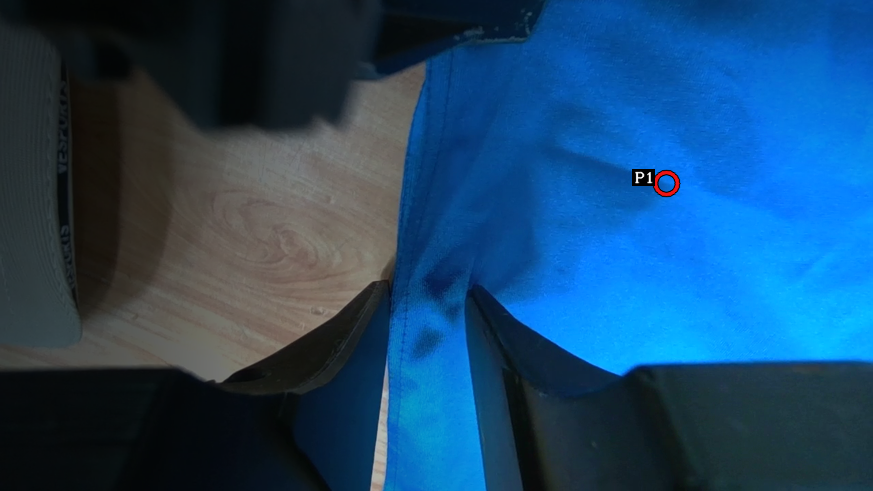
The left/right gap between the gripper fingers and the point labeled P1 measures 70 mm right.
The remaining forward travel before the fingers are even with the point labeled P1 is 14 mm.
